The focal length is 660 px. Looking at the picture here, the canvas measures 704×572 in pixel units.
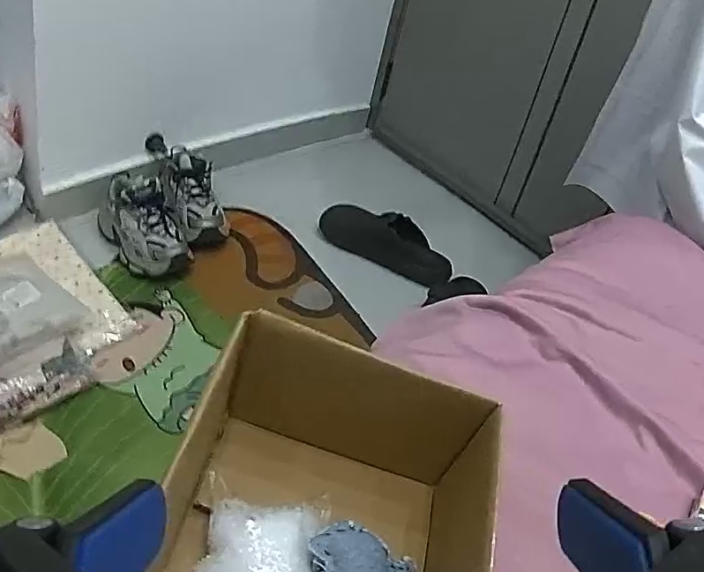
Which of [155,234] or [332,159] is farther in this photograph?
[332,159]

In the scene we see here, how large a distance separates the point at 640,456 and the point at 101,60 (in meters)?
1.117

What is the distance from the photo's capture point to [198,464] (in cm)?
33.1

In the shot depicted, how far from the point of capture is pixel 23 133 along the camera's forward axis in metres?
1.159

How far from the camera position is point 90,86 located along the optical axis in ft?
3.770

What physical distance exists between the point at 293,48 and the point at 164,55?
33.4 centimetres

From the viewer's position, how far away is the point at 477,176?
157.6 cm

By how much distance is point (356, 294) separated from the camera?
1248 millimetres

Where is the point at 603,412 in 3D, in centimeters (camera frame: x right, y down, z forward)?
(19.8, 9.8, 48.4)

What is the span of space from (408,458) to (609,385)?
0.200 m

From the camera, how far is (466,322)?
53.8 cm

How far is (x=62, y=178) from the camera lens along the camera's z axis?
122.4cm

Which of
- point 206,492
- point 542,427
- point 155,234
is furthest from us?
point 155,234

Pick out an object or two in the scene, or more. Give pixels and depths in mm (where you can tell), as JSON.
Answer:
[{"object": "crinkly clear plastic bag", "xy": [252, 559]}, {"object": "cardboard box", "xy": [464, 449], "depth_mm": 378}, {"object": "round denim pouch", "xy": [358, 568], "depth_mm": 323}, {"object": "pink bedsheet", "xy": [636, 378], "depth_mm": 519}]

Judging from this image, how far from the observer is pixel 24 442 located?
0.846 meters

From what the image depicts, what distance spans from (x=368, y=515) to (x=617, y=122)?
28.50 inches

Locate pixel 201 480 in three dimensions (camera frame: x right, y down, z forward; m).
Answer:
(-0.086, 0.110, 0.357)

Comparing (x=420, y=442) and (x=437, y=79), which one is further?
(x=437, y=79)
